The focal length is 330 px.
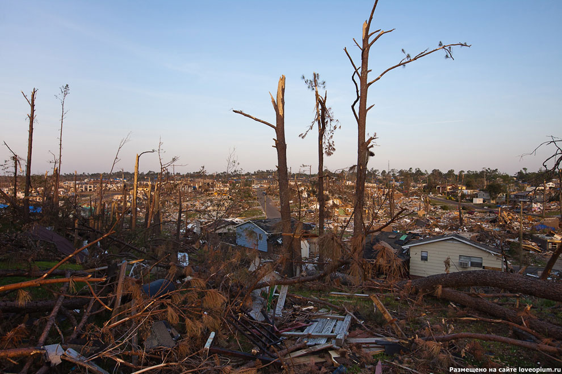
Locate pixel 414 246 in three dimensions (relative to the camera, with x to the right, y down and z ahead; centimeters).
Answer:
(674, 303, 1673)

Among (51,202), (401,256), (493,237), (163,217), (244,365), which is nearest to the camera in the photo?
(244,365)

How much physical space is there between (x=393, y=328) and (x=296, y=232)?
2.29m

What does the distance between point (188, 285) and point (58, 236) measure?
370cm

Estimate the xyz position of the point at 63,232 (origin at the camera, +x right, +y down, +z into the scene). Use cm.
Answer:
(-529, 110, 806)

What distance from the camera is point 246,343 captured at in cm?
496

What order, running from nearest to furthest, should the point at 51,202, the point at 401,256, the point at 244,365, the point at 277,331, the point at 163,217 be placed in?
the point at 244,365
the point at 277,331
the point at 51,202
the point at 401,256
the point at 163,217

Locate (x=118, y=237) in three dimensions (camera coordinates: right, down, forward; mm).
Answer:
(-3844, 1191, 7844)

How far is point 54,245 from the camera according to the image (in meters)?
6.45

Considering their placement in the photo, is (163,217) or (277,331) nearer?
(277,331)

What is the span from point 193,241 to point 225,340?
8.34 metres

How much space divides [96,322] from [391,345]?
13.7 feet

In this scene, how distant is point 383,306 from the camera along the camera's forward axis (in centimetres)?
599

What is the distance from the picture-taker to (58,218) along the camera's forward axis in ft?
27.4

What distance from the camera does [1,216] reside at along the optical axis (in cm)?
830

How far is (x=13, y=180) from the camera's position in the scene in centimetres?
1675

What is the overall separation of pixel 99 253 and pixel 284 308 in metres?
3.72

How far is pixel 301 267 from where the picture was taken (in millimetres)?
12109

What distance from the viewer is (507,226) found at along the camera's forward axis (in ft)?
101

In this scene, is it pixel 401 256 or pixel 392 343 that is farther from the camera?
pixel 401 256

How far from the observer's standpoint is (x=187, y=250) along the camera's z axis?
8852 mm

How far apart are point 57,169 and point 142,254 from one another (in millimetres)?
14132
